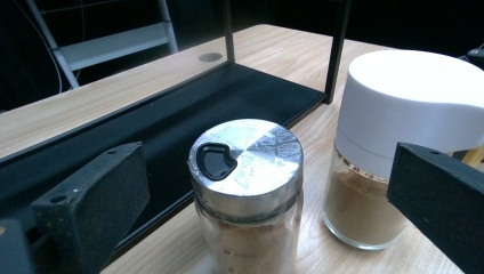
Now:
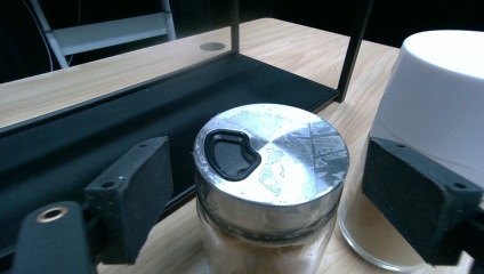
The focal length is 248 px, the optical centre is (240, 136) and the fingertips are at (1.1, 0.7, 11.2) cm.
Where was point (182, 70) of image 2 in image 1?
[183, 82]
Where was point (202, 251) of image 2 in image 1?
[205, 241]
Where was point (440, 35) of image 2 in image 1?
[382, 57]
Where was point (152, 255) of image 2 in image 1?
[163, 248]
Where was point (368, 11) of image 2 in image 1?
[343, 24]
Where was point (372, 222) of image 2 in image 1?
[346, 207]
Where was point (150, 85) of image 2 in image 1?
[155, 98]
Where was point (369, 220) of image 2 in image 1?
[343, 207]
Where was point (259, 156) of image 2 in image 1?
[236, 162]
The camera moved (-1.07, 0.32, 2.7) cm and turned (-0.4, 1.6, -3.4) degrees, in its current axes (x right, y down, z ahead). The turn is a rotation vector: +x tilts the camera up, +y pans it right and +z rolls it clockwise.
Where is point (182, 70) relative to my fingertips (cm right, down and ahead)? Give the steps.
In image 1: (183, 82)
Lens distortion: small
With the camera's turn undone = (183, 82) rotated by (0.4, -1.6, 3.4) degrees = (179, 76)
Shift in y = 76 - 70 = 6 px, too small to triangulate
Depth ~ 31.1 cm
Right of the camera ~ -7.4 cm
Down from the camera ~ -8.4 cm
From the fingertips = (right, down, depth) - fingertips = (-7.4, -8.4, 31.1) - (1.1, 0.7, 11.2) = (-8.5, -9.1, 19.9) cm
Would closing now pinch that exact spot? no
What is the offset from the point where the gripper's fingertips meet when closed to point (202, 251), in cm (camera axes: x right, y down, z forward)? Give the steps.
In image 1: (205, 241)
Lens distortion: small
With the camera's turn undone = (205, 241) rotated by (0.4, -1.6, 3.4) degrees = (192, 237)
Shift in y = 237 - 251 = -14 px
Pixels from centre = 237 - 136 = 101 px
Depth = (focal length * move down - pixels from centre * move ahead) / shift = (248 * 0.32 - 101 * 2.7) / (-14) = (79.36 - 272.7) / (-14) = -193.34 / (-14) = 13.8 cm
Right of the camera = (x - centre x) * depth / focal length = (202 - 240) * 13.8 / 248 = -2.1 cm
Down from the camera = (y - centre y) * depth / focal length = (251 - 136) * 13.8 / 248 = 6.4 cm
From the fingertips = (right, down, depth) - fingertips = (-2.1, 6.4, 13.8) - (1.1, 0.7, 11.2) = (-3.2, 5.7, 2.6) cm
Would closing now pinch that exact spot? no
